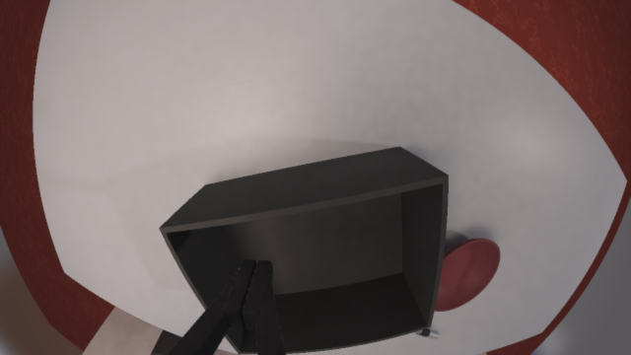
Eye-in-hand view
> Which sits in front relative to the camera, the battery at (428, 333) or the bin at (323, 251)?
bin
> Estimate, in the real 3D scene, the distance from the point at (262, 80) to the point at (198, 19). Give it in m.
0.087
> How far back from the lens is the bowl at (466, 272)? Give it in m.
0.247
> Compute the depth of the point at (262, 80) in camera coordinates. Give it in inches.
7.0
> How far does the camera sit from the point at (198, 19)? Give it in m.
0.158
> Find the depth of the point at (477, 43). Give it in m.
0.166
